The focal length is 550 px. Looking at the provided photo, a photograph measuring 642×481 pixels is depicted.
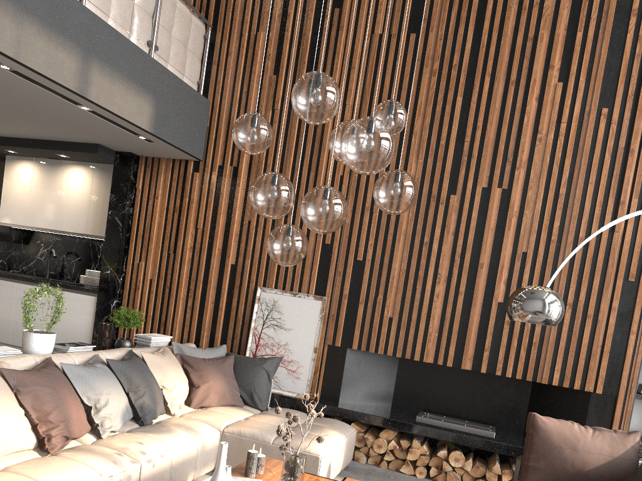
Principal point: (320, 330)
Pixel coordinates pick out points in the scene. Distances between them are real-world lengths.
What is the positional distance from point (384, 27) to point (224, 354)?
337cm

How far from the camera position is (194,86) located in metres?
5.48

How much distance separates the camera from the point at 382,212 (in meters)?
5.09

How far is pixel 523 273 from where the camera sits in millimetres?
4734

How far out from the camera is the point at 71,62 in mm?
3865

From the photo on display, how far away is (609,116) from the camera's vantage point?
178 inches

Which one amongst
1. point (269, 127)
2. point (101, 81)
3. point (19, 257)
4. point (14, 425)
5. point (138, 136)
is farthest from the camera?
point (19, 257)

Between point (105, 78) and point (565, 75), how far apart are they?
374cm

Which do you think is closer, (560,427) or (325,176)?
(560,427)

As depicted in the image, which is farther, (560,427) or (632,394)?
(632,394)

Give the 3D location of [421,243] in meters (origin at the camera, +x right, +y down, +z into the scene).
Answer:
(0.92, -0.79, 5.00)

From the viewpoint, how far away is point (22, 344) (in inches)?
152

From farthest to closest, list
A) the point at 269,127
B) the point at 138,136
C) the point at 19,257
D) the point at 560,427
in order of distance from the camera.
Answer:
1. the point at 19,257
2. the point at 138,136
3. the point at 560,427
4. the point at 269,127

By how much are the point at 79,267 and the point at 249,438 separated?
394 cm

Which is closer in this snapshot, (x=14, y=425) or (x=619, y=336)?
(x=14, y=425)

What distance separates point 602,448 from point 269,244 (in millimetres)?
2554

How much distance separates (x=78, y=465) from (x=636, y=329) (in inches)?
166

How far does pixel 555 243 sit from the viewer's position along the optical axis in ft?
15.2

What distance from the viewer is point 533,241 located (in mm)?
4678

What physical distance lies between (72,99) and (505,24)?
142 inches

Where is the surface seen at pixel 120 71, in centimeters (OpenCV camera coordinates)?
(-158, -205, 433)

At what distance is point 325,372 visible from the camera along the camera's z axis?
532 cm

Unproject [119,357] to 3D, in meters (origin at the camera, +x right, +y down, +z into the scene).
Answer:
(-1.54, 0.21, 4.20)
